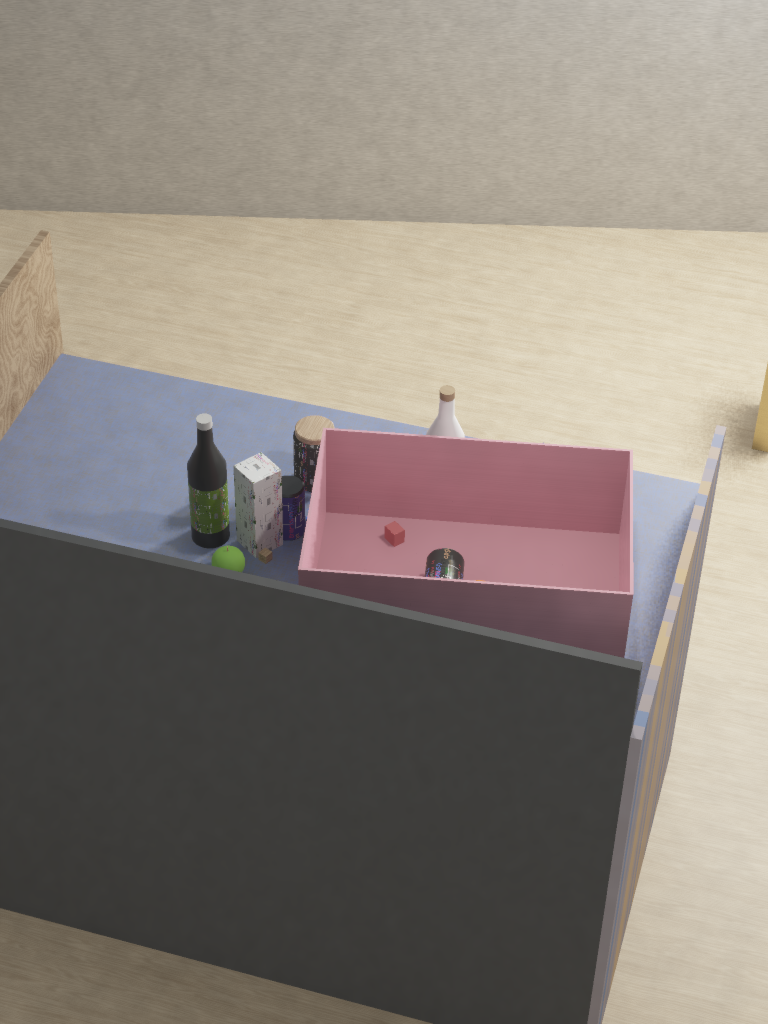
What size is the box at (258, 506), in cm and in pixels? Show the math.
True size: about 19.5 cm
Edge pixels: (256, 454), (261, 549)
Size in pixels = sqrt((261 - 256)^2 + (549 - 454)^2) = 95 px
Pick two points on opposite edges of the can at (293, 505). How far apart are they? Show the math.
True size: about 13.0 cm
Edge pixels: (293, 476), (293, 539)
Size in pixels = 539 - 476 = 63 px
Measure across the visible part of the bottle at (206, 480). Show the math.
True size: about 7.3 cm
Edge pixels: (188, 481), (226, 480)
Size in pixels = sqrt((226 - 188)^2 + (481 - 480)^2) = 38 px
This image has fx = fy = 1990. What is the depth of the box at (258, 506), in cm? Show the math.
Distance from the camera = focal length * true size / size in pixels = 1990 * 19.5 / 95 = 408.5 cm
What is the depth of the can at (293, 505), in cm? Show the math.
Distance from the camera = focal length * true size / size in pixels = 1990 * 13.0 / 63 = 410.6 cm
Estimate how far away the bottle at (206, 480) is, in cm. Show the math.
Distance from the camera = focal length * true size / size in pixels = 1990 * 7.3 / 38 = 382.3 cm
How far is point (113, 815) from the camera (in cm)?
396.7
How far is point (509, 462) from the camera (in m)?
3.88
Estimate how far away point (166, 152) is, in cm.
614.8
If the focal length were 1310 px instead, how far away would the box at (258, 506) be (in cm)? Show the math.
Distance from the camera = focal length * true size / size in pixels = 1310 * 19.5 / 95 = 268.9 cm
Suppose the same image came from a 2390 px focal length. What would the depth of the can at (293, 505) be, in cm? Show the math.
Distance from the camera = focal length * true size / size in pixels = 2390 * 13.0 / 63 = 493.2 cm
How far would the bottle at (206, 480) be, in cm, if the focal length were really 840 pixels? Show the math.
Distance from the camera = focal length * true size / size in pixels = 840 * 7.3 / 38 = 161.4 cm
